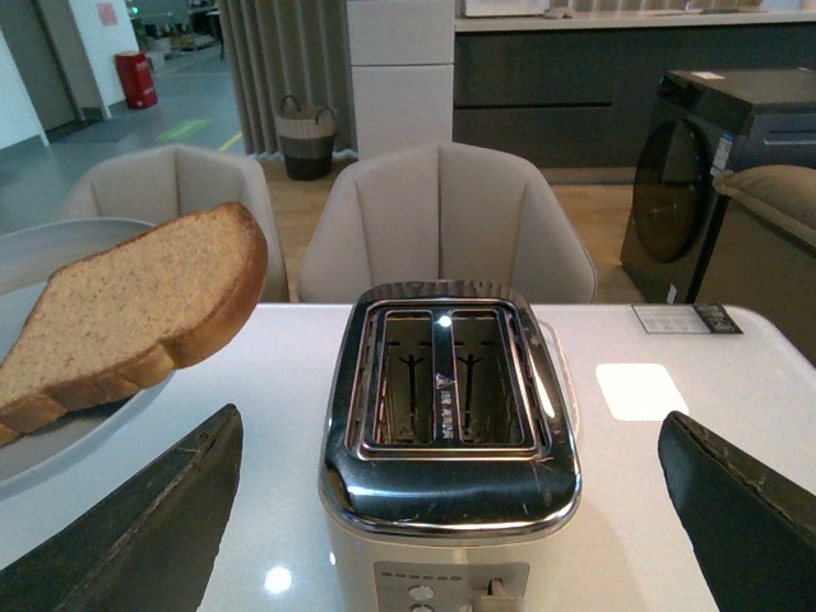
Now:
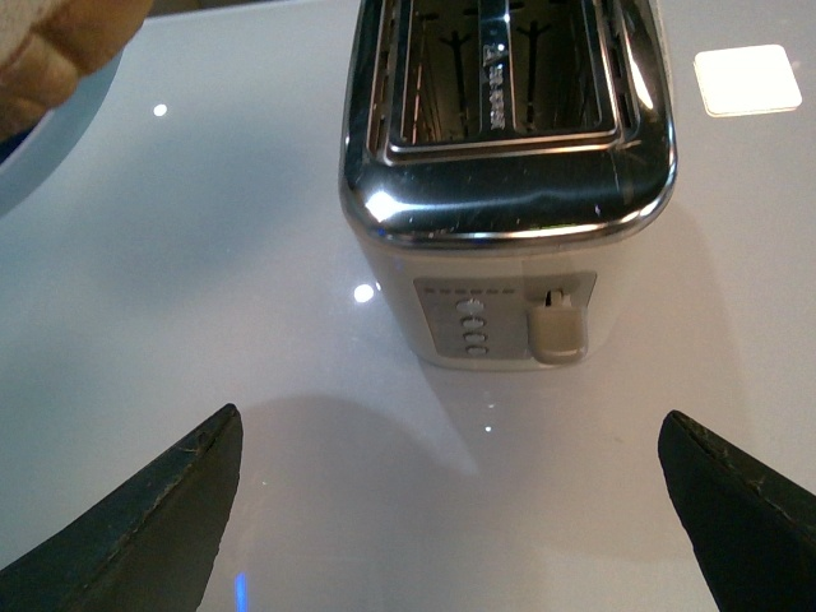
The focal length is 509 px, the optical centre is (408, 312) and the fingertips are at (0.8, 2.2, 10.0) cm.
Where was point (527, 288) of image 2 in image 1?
[471, 577]
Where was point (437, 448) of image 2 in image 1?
out of view
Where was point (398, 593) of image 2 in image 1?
out of view
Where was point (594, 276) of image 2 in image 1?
[527, 567]
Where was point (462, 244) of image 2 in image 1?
[417, 532]
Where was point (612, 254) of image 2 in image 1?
[540, 548]
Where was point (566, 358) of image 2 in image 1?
out of view
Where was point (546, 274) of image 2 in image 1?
[487, 564]
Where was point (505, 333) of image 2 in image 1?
out of view
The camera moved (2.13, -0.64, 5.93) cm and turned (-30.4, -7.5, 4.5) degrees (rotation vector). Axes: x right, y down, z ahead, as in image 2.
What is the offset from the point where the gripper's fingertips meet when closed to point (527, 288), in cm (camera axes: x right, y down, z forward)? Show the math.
Match in image 1: (471, 577)
Lens distortion: small, but the point shifts too little to triangulate reliably
Depth by eye: about 23.0 cm
Right of the camera = (x - centre x) * depth / focal length = (527 - 408) * 23.0 / 509 = 5.4 cm
Down from the camera = (y - centre y) * depth / focal length = (288 - 312) * 23.0 / 509 = -1.1 cm
From the fingertips = (right, down, depth) - fingertips = (5.4, -1.1, 23.0) - (0.8, 2.2, 10.0) = (4.6, -3.3, 13.0) cm
Is that point where the fingertips would close? no
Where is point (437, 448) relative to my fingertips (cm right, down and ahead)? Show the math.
Match in image 1: out of view, so can't triangulate
Depth by eye: about 35.3 cm
Right of the camera = (x - centre x) * depth / focal length = (437 - 408) * 35.3 / 509 = 2.0 cm
Down from the camera = (y - centre y) * depth / focal length = (448 - 312) * 35.3 / 509 = 9.4 cm
From the fingertips = (right, down, depth) - fingertips = (2.0, 9.4, 35.3) - (0.8, 2.2, 10.0) = (1.2, 7.2, 25.3) cm
Is that point where the fingertips would close? no
